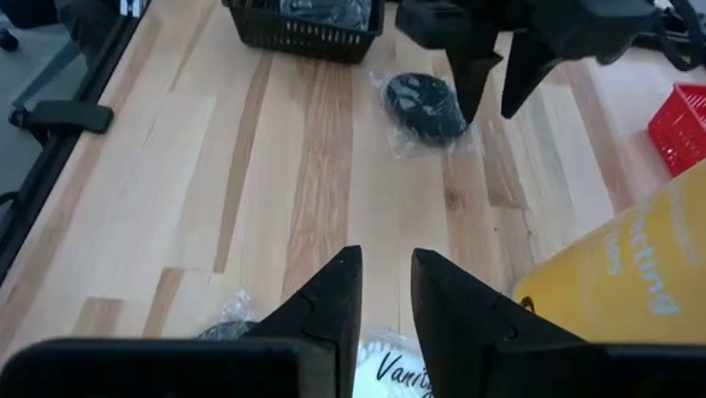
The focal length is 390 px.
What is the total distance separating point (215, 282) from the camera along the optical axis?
284 mm

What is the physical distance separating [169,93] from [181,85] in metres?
0.015

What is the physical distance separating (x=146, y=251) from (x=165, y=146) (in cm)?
9.6

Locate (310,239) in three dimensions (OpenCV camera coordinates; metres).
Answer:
(-0.034, 0.032, 0.314)

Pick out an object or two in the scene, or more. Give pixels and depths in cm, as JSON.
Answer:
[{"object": "white sachet", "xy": [384, 373], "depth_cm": 25.2}]

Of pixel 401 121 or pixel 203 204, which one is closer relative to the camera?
pixel 203 204

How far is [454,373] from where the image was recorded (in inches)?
2.90

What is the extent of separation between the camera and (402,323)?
0.960ft

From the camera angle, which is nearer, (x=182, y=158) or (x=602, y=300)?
(x=602, y=300)

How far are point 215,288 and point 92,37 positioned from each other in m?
0.722

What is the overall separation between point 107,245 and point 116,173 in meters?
0.063

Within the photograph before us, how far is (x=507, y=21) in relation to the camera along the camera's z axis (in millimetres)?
269

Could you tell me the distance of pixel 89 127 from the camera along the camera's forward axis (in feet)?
1.056

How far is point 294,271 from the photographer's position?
29.8 centimetres

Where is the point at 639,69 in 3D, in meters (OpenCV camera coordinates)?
(0.379, -0.172, 0.513)

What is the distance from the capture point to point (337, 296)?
0.073m

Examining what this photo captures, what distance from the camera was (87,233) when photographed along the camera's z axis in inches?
11.21

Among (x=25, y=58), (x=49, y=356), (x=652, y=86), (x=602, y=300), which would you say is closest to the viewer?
(x=49, y=356)
